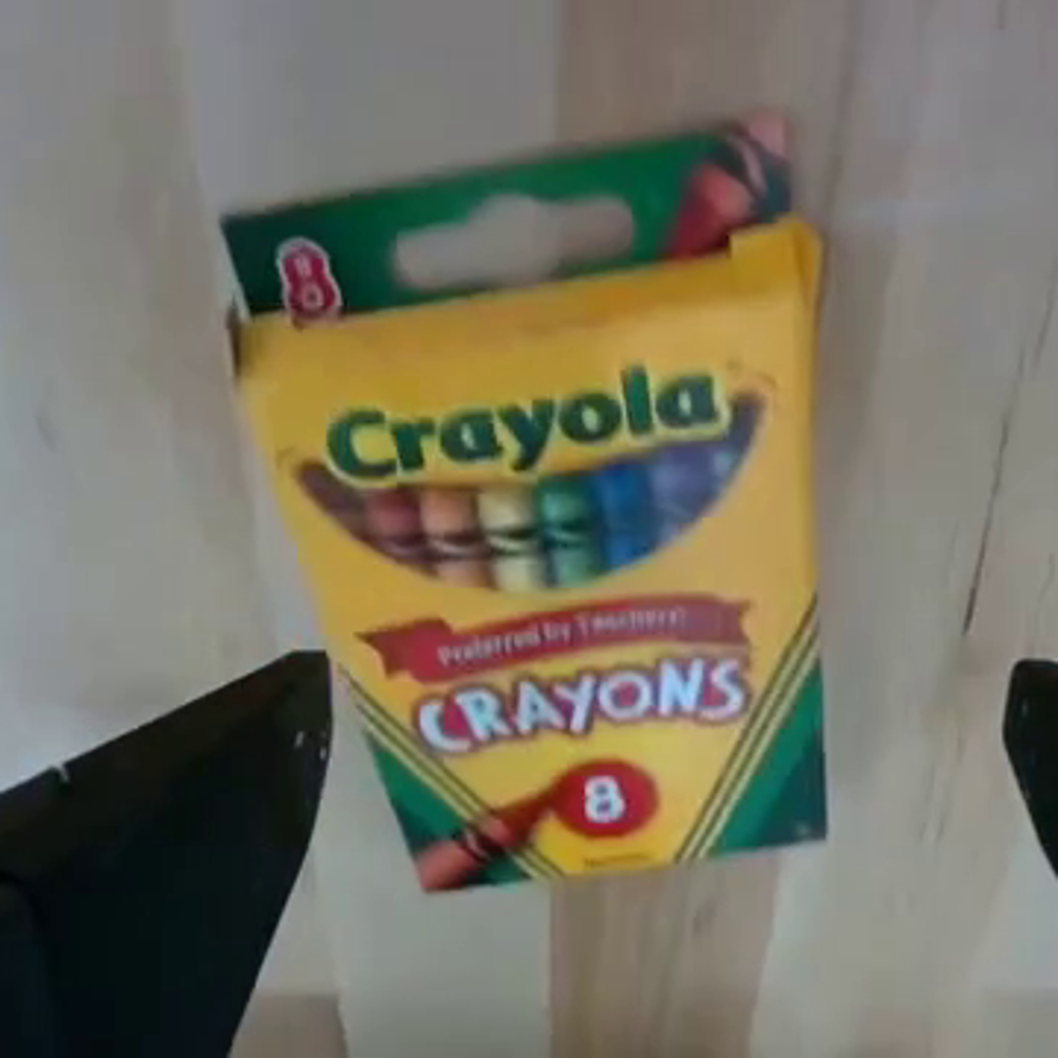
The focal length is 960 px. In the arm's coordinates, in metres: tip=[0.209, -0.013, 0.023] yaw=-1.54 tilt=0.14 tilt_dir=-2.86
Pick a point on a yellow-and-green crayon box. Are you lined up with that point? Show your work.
Yellow-and-green crayon box: at (542, 501)
Going straight down, the gripper lands at: (654, 571)
Offset right in the picture: about -0.016 m
Offset up in the picture: about 0.011 m
Picture right, in the arm's axes = (cos(yaw), sin(yaw)) = (cos(-1.54), sin(-1.54)) = (0.031, -1.000)
Picture up, in the arm's axes = (-sin(yaw), cos(yaw)) = (1.000, 0.031)
Move = offset right * picture right + offset up * picture up = -0.016 * (0.031, -1.000) + 0.011 * (1.000, 0.031) = (0.011, 0.016) m
Goal = tip + move = (0.209, -0.013) + (0.011, 0.016) = (0.220, 0.003) m
Length of the move = sqrt(0.011^2 + 0.016^2) = 0.019 m
Lined up (within 0.02 m)? 0.019 < 0.02, so yes
